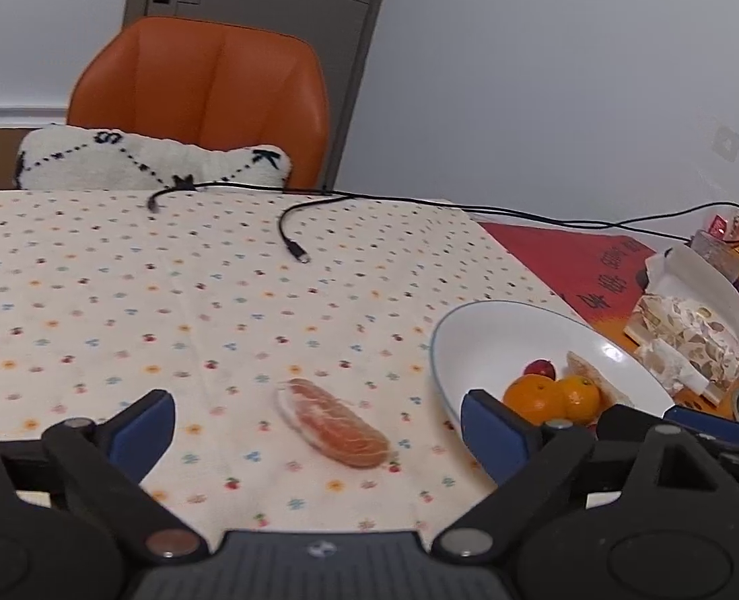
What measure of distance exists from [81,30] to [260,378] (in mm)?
1500

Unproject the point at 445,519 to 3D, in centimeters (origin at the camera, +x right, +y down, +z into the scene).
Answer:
(4.1, 11.4, 24.2)

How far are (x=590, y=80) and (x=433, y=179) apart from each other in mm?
593

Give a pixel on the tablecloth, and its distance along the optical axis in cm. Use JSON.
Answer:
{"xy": [56, 300], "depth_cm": 29.1}

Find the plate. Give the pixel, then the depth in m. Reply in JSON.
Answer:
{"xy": [467, 333], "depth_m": 0.347}

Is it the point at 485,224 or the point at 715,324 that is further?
the point at 485,224

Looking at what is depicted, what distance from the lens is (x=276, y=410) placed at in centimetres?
27.6

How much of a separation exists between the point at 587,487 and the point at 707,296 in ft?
1.492

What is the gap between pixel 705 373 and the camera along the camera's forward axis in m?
0.421

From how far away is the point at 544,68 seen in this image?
104.9 cm

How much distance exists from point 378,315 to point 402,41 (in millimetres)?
1419

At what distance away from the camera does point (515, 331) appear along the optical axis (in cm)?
37.5

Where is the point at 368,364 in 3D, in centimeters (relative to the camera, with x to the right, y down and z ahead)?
(0.0, 4.3, 33.6)

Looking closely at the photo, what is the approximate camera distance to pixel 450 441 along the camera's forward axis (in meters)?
0.294

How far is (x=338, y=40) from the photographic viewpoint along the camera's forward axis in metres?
1.615

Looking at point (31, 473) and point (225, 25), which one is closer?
point (31, 473)

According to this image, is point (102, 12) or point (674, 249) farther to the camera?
point (102, 12)

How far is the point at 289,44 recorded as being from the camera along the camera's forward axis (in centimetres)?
82.4

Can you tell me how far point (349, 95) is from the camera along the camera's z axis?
1764 mm
